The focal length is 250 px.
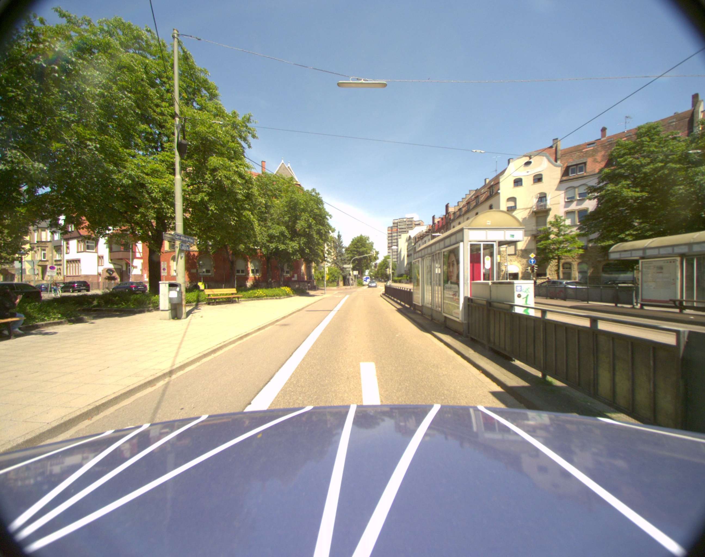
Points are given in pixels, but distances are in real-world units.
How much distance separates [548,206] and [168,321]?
45.2 metres

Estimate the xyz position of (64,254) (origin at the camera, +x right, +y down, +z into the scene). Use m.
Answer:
(-50.82, -4.70, 43.45)

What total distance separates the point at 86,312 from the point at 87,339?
671cm

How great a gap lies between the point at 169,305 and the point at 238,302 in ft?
20.2

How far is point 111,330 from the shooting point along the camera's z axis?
23.9 ft

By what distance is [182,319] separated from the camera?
28.5 feet

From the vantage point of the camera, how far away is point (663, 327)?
8.01 meters

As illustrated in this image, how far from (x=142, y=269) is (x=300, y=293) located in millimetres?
35776

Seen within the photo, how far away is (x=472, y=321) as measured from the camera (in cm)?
531

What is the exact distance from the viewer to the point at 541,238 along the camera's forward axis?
34.0m

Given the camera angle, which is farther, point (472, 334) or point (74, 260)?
point (74, 260)

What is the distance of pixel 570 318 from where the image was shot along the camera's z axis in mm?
9906

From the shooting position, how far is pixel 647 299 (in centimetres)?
1032

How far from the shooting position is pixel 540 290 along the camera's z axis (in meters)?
16.6

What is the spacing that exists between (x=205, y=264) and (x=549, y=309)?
35.3 m

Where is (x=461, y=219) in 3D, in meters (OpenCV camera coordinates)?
(23.40, -13.35, 53.56)

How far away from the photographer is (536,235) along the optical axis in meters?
36.4

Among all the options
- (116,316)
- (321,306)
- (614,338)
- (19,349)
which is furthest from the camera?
(321,306)

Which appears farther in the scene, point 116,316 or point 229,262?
point 229,262

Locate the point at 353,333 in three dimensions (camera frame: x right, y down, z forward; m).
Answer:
(0.00, 1.59, 7.56)

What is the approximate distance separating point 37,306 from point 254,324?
6.78 meters

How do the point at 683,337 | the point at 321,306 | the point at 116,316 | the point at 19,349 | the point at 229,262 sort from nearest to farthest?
the point at 19,349 → the point at 683,337 → the point at 116,316 → the point at 321,306 → the point at 229,262

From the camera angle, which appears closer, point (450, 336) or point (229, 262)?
point (450, 336)
